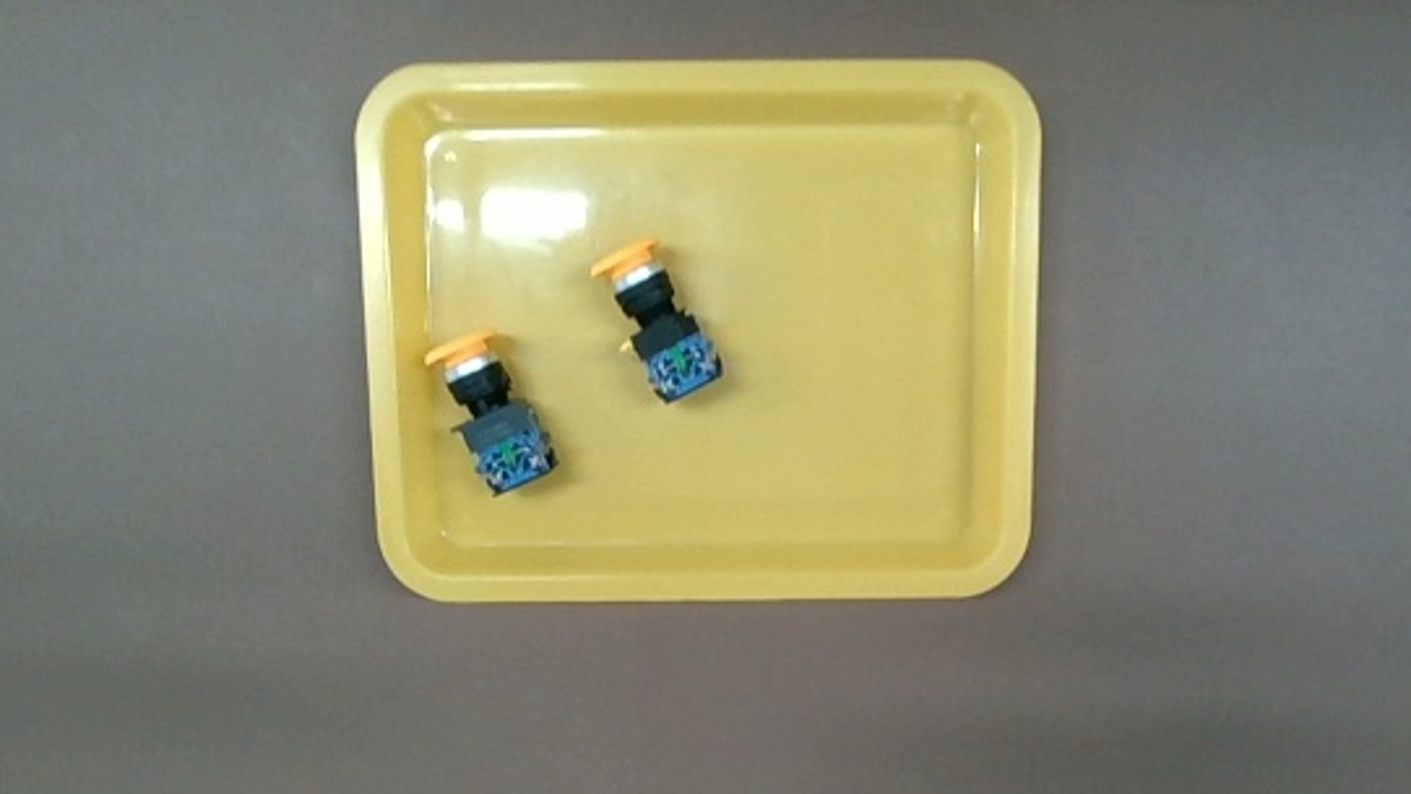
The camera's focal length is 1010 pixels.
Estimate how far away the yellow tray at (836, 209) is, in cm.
50.8
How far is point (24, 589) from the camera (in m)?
0.544
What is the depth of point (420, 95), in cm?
48.7
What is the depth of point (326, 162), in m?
0.516
